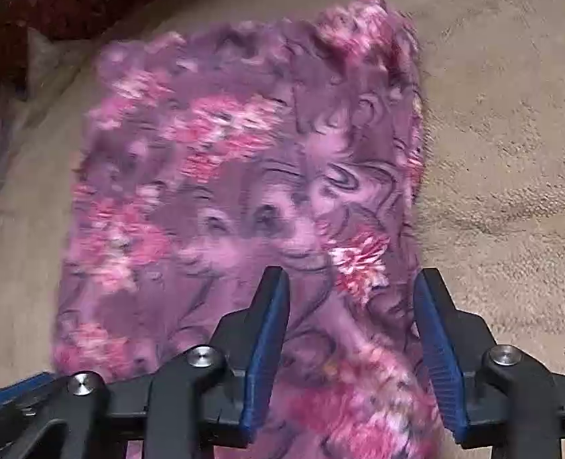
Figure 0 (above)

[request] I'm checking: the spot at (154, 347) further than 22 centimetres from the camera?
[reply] nope
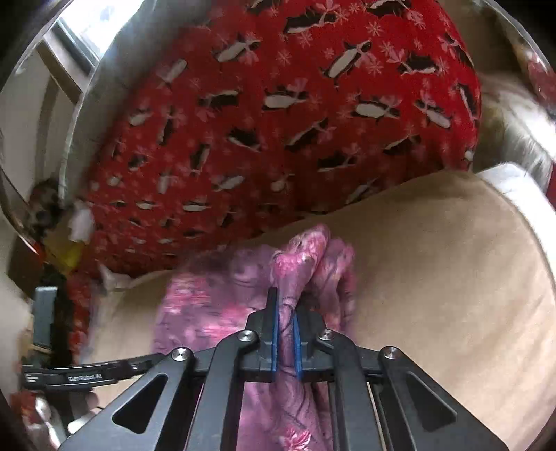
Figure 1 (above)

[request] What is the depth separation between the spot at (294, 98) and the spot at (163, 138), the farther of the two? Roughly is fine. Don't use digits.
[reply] five centimetres
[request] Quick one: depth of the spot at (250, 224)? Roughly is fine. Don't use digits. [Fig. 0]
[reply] seventeen centimetres
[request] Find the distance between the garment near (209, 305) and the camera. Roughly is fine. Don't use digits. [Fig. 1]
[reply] twenty centimetres
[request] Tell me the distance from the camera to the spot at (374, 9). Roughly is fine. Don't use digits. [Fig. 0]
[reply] eighteen centimetres
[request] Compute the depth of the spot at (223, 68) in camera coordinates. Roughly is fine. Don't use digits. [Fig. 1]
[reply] seventeen centimetres
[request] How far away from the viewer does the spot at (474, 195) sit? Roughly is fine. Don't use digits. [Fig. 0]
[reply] sixteen centimetres
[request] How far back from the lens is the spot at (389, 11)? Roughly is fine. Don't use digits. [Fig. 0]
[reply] nineteen centimetres
